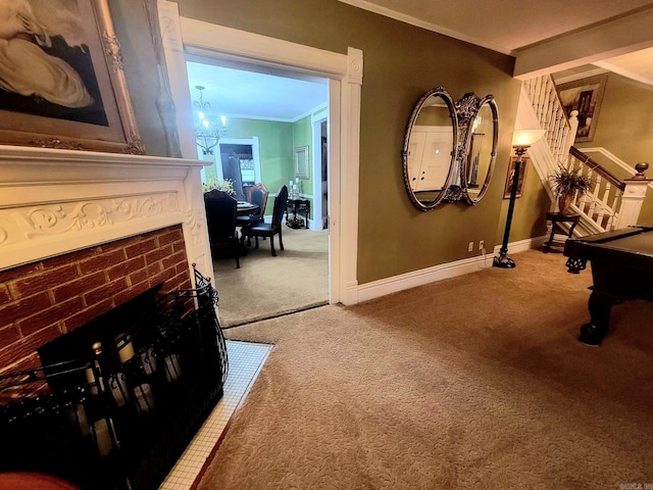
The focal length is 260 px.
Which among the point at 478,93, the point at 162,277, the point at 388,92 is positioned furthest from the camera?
the point at 478,93

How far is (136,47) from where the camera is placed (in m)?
1.35

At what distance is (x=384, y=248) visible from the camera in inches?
105

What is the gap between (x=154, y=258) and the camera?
1.40 metres

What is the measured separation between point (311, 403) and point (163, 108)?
1881mm

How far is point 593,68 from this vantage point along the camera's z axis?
173 inches

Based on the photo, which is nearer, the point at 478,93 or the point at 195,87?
the point at 478,93

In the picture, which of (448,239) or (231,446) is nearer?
(231,446)

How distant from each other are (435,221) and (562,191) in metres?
2.56

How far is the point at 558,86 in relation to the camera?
16.4 feet

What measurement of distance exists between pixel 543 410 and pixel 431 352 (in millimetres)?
646

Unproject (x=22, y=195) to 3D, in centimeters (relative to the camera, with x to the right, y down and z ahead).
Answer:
(-100, -16, 85)

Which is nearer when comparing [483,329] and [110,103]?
[110,103]

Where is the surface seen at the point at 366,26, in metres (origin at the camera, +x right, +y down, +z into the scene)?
(0.32, -1.76, 2.07)

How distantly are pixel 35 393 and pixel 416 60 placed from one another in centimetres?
321

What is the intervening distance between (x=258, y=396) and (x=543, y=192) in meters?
5.08

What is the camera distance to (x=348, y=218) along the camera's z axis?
239cm

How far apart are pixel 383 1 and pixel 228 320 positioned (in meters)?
2.89

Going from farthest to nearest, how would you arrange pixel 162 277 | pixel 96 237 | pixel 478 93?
1. pixel 478 93
2. pixel 162 277
3. pixel 96 237

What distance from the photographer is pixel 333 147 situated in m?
2.23

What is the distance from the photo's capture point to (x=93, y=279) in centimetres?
110

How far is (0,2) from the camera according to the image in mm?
868

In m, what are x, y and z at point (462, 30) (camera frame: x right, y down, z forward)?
(1.26, -1.99, 2.39)
